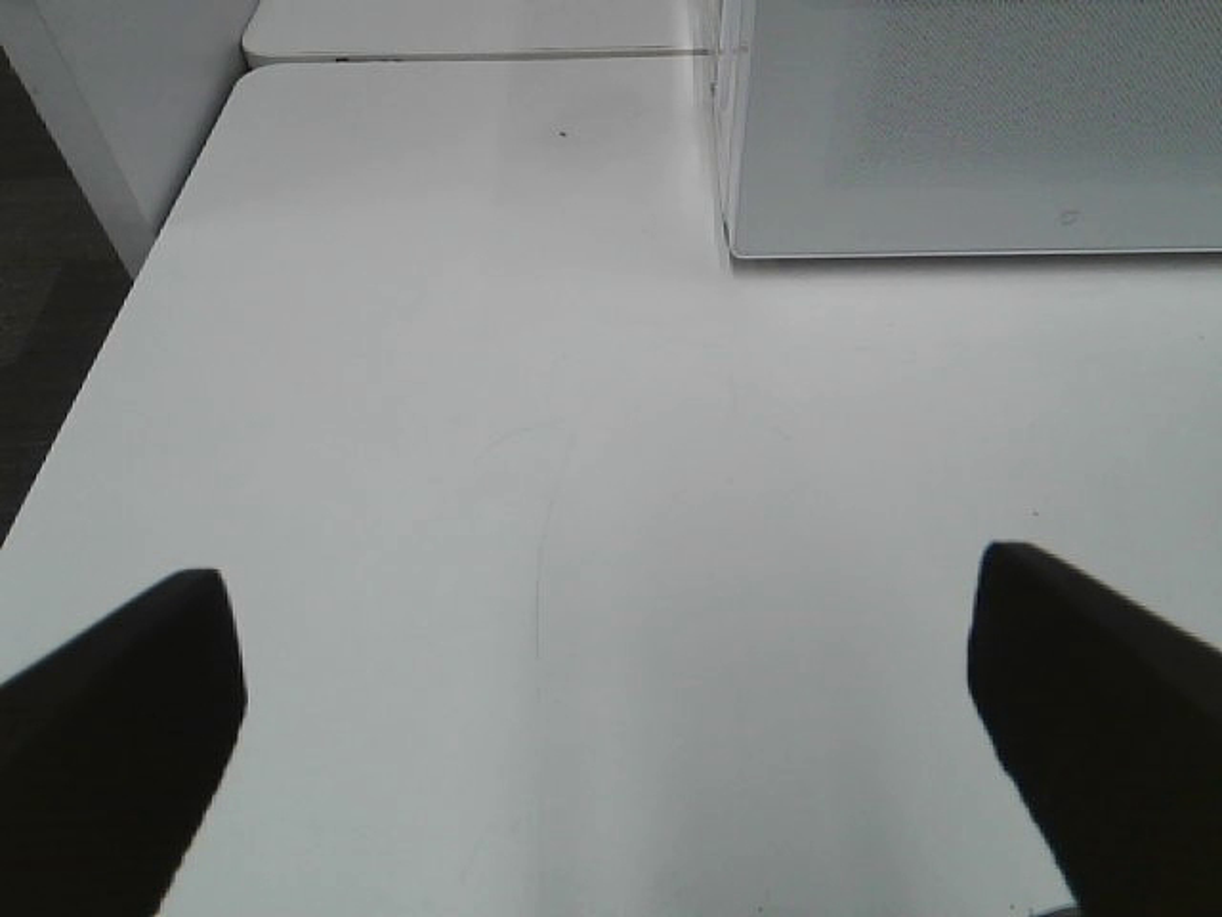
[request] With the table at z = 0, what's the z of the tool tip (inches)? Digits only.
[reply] 9.7
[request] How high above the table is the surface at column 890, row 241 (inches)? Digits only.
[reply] 1.0
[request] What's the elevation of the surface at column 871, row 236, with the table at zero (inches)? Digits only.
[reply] 1.1
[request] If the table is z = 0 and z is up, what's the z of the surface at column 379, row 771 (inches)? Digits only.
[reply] 0.0
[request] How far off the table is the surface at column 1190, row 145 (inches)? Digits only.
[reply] 3.2
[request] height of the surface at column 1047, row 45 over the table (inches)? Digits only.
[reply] 5.4
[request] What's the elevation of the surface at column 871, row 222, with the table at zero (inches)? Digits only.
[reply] 1.5
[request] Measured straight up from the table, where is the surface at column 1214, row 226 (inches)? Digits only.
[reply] 1.1
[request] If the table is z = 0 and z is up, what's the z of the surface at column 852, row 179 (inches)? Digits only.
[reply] 2.6
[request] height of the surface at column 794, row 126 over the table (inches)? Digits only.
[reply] 4.1
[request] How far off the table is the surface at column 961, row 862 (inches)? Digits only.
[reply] 0.0
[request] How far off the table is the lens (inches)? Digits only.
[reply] 14.1
